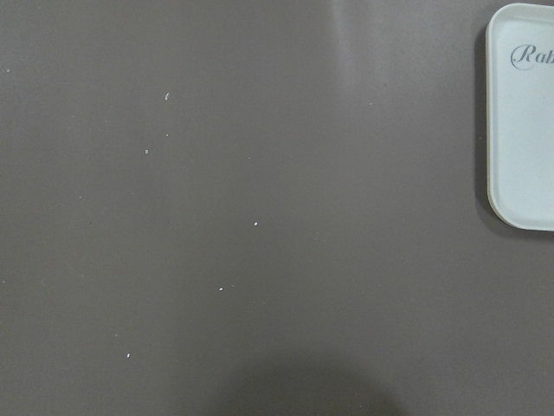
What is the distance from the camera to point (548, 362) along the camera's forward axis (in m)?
0.357

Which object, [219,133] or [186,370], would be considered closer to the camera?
[186,370]

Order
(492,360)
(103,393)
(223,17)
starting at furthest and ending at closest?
(223,17) → (492,360) → (103,393)

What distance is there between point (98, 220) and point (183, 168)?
0.086 meters

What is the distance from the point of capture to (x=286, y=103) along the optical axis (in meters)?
0.374

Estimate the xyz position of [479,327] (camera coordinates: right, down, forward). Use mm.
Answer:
(179, 104, 357)

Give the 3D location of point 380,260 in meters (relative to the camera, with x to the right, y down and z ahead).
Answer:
(0.092, 0.045, 0.360)

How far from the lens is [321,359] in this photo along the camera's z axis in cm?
34.6

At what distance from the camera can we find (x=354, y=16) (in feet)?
1.279

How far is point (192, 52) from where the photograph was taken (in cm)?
37.5

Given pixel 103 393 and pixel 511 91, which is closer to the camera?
pixel 103 393

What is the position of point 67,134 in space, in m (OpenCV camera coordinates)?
(-0.187, -0.067, 0.358)

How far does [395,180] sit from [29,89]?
34.1 centimetres

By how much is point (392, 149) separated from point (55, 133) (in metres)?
0.305

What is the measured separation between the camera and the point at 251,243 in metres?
0.355

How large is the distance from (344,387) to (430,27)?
0.346 meters

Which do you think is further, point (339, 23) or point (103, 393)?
point (339, 23)

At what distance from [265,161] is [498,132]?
0.223 m

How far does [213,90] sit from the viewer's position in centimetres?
37.2

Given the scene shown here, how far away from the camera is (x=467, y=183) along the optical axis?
37.4 cm

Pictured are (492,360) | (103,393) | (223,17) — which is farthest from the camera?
(223,17)

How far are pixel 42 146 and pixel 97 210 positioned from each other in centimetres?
7.6

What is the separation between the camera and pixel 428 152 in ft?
1.233
